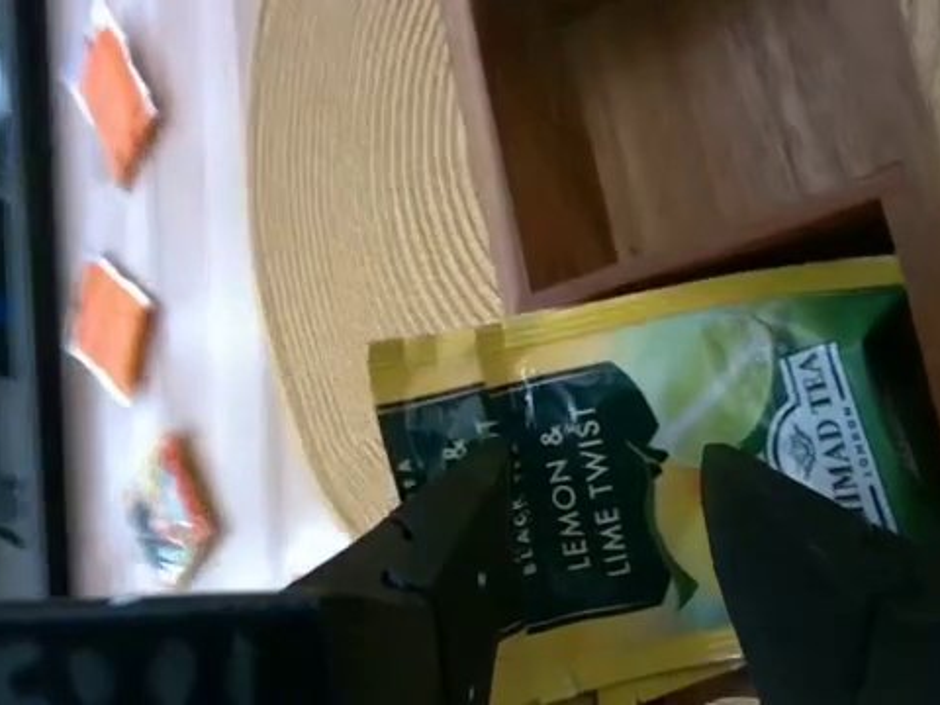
Are the fingertips left or right of the green-and-yellow tea sachet at column 717, row 380 from this viewpoint?
left

Which horizontal way, in image terms, does the brown three-compartment wooden tray at column 711, row 118 need to be moved to align with the gripper?
left

As seen in the frame, should the green-and-yellow tea sachet at column 717, row 380 be carried up or down to reach the brown three-compartment wooden tray at column 711, row 118?
up

